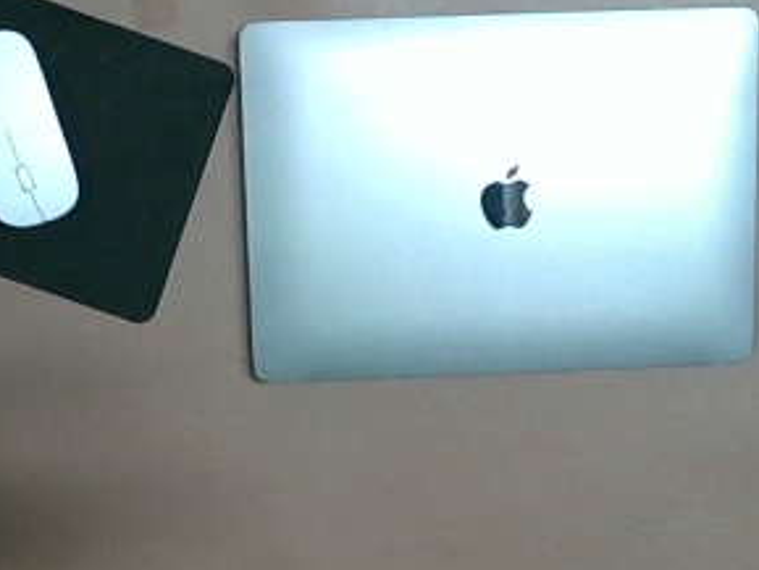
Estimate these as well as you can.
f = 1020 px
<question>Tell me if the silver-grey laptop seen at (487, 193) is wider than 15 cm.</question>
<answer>Yes.</answer>
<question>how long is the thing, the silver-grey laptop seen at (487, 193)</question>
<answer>30.1 cm.</answer>
